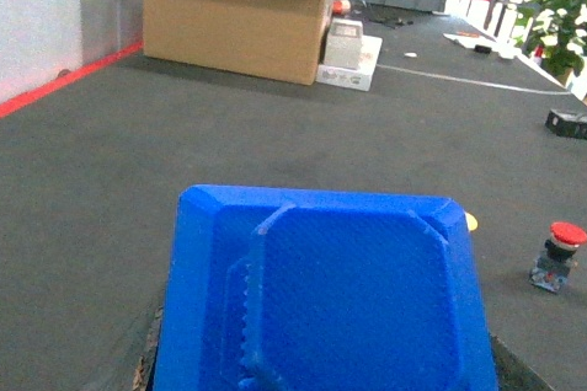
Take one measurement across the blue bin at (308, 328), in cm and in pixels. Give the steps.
Actual span: about 4.5 cm
Edge pixels: (163, 328), (485, 328)
Apparent span = 485 - 163 = 322 px
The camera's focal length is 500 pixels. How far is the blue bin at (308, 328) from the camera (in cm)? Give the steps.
Depth = focal length * actual span / apparent span = 500 * 4.5 / 322 = 7.0 cm
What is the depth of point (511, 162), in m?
0.973
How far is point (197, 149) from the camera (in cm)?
86.3
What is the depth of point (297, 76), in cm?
126.6
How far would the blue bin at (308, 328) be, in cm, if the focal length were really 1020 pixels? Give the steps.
Depth = focal length * actual span / apparent span = 1020 * 4.5 / 322 = 14.3 cm
